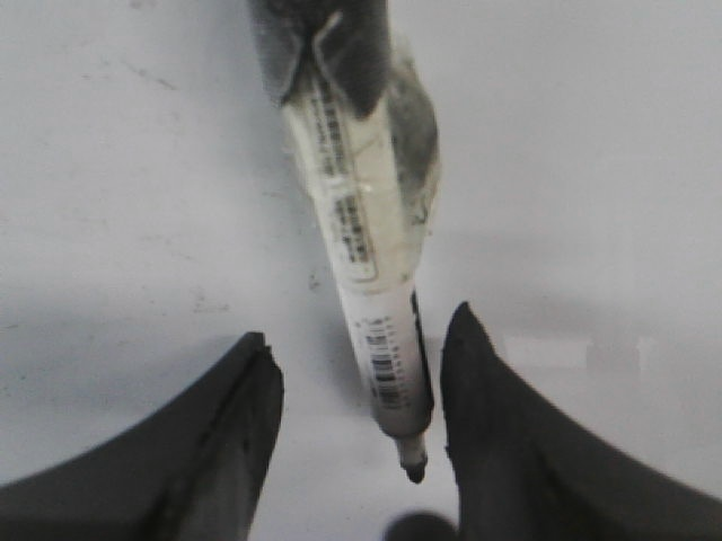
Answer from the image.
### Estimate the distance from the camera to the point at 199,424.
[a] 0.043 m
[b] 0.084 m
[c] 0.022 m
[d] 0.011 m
[b]

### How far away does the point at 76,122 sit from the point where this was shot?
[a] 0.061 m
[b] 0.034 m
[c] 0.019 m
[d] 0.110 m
[d]

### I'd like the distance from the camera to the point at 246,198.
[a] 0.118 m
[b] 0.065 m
[a]

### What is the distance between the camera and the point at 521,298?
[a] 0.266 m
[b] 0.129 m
[b]

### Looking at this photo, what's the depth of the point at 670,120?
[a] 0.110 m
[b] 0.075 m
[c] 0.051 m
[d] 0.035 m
[a]

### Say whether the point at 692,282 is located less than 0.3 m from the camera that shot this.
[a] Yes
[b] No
[a]

